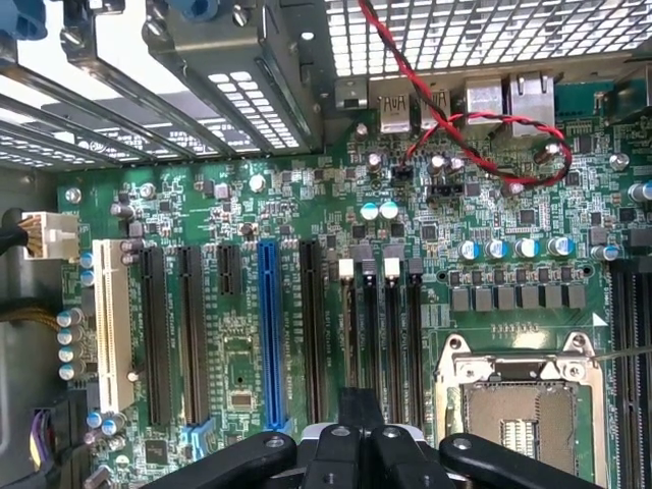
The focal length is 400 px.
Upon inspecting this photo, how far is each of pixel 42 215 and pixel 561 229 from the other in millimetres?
247

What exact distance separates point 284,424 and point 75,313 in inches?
4.88

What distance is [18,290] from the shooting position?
19.7 cm

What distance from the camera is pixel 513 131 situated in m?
0.16

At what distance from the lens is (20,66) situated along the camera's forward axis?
0.10m

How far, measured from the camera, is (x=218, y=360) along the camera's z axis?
0.676ft

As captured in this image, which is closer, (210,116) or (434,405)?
(210,116)

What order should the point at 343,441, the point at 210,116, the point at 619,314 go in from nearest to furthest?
the point at 343,441, the point at 210,116, the point at 619,314

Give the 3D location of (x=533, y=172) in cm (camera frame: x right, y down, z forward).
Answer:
(9.8, -3.6, 18.8)

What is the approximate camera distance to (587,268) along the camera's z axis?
186 millimetres

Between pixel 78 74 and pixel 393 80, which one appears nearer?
pixel 78 74

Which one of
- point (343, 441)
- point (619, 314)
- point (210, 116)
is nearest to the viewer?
point (343, 441)

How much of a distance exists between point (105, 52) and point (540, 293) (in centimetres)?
19.2

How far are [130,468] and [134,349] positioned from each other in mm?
64

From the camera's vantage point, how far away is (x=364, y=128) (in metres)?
0.18

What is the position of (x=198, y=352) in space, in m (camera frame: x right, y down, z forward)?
(-0.064, 0.052, 0.202)

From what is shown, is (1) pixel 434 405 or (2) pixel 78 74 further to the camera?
(1) pixel 434 405

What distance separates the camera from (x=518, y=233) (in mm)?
190

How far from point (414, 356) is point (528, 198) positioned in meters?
0.09

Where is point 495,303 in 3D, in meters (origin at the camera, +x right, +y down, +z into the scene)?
(0.080, 0.025, 0.188)

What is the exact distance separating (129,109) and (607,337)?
223 mm

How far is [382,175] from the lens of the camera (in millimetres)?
196

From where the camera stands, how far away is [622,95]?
0.567ft
